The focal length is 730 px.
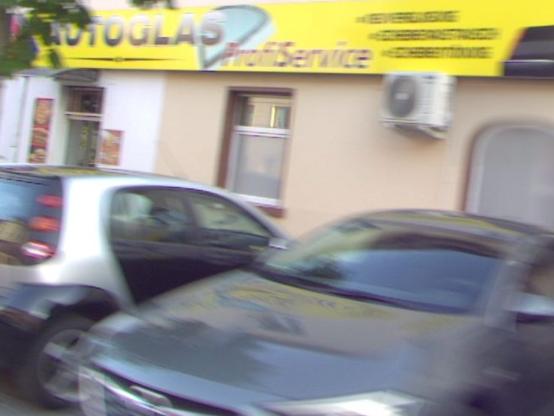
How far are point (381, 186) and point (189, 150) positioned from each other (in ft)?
12.7

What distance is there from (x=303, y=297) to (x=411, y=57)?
6586mm

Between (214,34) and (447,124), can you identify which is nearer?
(447,124)

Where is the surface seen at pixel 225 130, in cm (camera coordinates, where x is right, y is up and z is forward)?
(-77, 119, 1220)

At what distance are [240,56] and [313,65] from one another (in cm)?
154

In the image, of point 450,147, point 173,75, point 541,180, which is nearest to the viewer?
point 541,180

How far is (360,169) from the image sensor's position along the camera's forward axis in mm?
10378

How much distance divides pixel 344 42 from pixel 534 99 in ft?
9.75

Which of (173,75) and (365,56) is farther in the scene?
(173,75)

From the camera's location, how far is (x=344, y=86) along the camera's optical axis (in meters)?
10.7

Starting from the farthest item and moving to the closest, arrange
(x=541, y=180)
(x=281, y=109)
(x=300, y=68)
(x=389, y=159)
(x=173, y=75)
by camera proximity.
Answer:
(x=173, y=75) > (x=281, y=109) > (x=300, y=68) > (x=389, y=159) > (x=541, y=180)

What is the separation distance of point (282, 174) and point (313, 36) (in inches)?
83.5

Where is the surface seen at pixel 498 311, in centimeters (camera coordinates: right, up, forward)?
(113, -51, 362)

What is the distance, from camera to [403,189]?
989 cm

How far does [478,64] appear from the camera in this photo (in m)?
9.04

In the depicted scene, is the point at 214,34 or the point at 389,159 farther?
the point at 214,34

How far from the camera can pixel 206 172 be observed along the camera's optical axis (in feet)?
40.5

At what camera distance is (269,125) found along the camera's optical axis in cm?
1187

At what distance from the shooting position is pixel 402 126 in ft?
31.5

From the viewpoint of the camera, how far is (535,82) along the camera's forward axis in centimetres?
873

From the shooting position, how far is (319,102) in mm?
10922

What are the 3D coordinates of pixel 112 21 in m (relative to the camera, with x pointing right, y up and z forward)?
(-2.83, 3.18, 13.85)

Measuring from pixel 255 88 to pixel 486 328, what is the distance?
28.8ft
